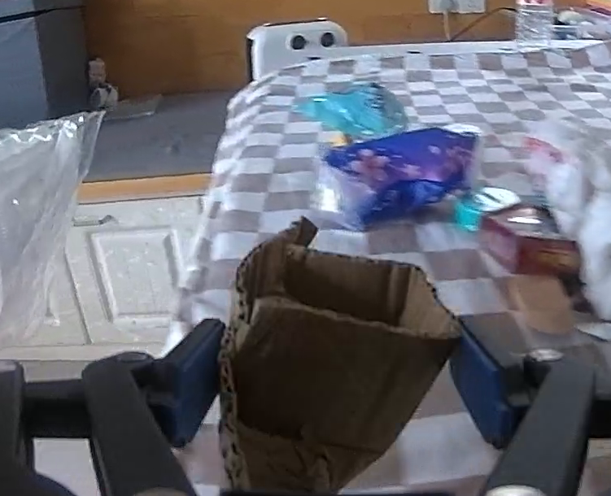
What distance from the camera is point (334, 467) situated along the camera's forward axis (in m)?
0.133

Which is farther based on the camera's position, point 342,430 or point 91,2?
point 91,2

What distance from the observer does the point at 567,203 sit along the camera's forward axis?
30.2cm

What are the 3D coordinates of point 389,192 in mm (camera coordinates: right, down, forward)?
(60, -40, 432)

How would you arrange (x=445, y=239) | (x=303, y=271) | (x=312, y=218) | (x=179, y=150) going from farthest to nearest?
(x=179, y=150), (x=312, y=218), (x=445, y=239), (x=303, y=271)

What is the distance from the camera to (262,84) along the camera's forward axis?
2.738 ft

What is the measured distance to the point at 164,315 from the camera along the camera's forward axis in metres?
1.409

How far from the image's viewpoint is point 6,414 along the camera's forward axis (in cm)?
7.8

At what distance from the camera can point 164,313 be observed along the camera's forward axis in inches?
55.35

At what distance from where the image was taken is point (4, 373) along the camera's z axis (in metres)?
0.089

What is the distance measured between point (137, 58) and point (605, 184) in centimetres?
159.7

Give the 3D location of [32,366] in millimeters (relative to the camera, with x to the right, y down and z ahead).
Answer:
(-720, 325, 1473)

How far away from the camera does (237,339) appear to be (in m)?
0.128

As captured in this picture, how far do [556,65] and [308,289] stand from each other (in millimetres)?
836

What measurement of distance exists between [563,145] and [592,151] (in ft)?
0.059

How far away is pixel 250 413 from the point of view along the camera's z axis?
0.130 meters

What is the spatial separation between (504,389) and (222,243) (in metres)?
0.342

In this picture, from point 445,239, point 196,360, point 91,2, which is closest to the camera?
point 196,360

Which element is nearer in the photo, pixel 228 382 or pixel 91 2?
pixel 228 382

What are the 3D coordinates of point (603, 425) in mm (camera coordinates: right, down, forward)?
(48, 30, 88)

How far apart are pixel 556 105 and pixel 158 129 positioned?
1.012 m

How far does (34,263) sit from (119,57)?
5.373 ft
